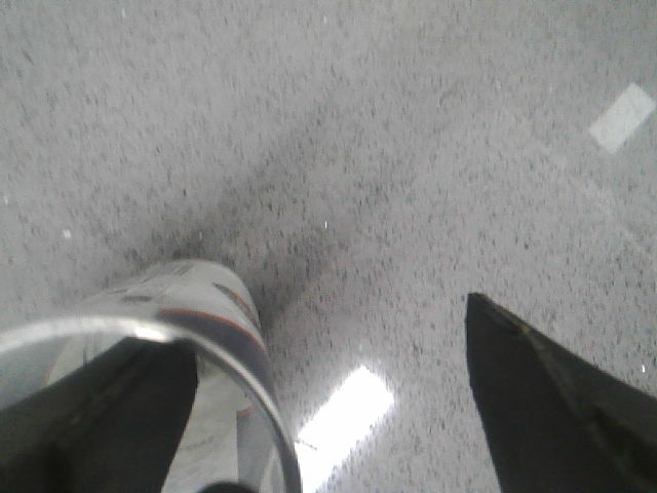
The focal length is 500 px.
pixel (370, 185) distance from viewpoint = 33.1 centimeters
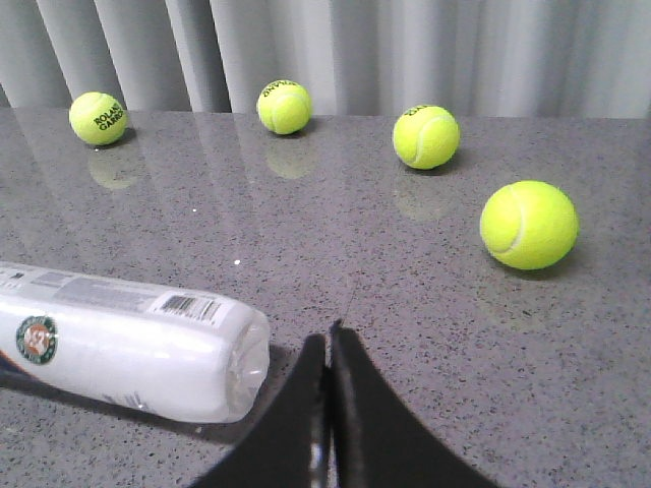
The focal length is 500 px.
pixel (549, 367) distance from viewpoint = 30.9 centimeters
